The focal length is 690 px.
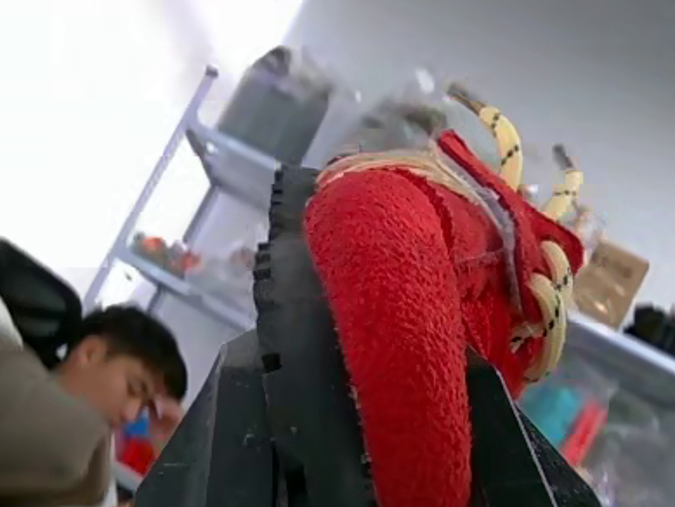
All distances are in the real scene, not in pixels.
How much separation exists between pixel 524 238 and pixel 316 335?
4.9 cm

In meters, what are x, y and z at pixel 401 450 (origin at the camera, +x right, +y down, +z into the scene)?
(0.006, 0.017, 0.059)

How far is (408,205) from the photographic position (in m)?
0.08

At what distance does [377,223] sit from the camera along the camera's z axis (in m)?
0.07

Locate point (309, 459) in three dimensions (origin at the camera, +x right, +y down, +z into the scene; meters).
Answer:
(-0.002, 0.018, 0.060)

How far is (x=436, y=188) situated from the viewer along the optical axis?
0.10 meters

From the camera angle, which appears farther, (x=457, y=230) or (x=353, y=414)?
(x=457, y=230)

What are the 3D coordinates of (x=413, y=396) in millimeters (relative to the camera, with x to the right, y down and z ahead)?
(7, 13, 62)

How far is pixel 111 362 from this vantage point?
1.10 meters

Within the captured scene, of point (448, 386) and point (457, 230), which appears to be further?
point (457, 230)

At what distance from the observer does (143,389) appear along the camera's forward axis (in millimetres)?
1110

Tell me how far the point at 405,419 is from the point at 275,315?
21 mm

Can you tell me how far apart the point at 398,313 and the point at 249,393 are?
17 millimetres

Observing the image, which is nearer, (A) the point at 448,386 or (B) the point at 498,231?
(A) the point at 448,386

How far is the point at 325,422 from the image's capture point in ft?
0.20

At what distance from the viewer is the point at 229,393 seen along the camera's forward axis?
6.8 centimetres

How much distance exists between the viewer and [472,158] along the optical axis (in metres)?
0.12

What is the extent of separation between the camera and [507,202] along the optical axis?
0.11 meters

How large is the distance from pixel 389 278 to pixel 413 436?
0.02 m

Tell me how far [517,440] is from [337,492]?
0.060 ft

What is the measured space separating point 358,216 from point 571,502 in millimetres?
35
